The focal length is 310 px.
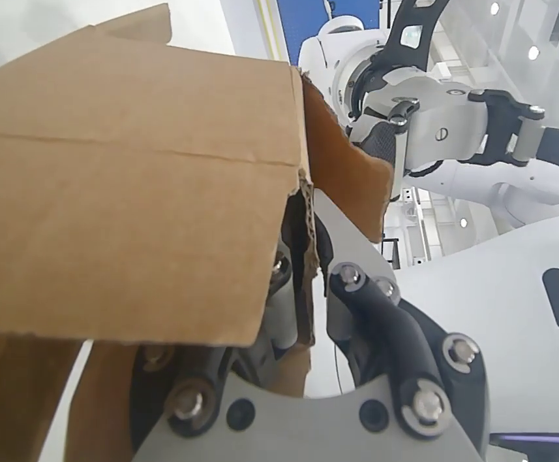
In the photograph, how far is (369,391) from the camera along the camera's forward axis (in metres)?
0.064

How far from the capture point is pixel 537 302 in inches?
12.29

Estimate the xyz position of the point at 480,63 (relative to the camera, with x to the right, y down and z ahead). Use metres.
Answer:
(3.773, -3.121, 5.143)

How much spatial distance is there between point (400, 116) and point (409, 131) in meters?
0.012

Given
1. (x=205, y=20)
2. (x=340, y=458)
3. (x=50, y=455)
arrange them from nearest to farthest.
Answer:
(x=340, y=458) < (x=50, y=455) < (x=205, y=20)

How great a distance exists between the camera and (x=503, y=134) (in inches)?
6.52

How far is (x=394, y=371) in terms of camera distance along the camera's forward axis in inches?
2.63

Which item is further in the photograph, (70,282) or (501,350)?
(501,350)

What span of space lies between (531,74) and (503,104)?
6.129m

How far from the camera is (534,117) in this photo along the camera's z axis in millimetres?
149

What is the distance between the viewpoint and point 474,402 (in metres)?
0.063

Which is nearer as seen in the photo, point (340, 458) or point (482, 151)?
point (340, 458)

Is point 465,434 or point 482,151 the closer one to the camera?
point 465,434

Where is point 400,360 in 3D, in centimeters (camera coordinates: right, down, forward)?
(2.6, 2.8, 6.7)

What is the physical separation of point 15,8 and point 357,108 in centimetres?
25.6

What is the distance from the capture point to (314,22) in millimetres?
2697

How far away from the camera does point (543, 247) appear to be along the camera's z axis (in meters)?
0.334

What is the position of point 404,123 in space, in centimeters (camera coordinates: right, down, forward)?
(6.6, -5.6, 15.5)

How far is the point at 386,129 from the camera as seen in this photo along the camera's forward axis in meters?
0.156

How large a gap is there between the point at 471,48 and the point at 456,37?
17.54 inches

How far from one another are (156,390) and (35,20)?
0.286m

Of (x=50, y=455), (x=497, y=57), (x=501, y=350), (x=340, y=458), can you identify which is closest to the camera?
(x=340, y=458)

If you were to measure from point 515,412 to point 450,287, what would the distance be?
0.142m
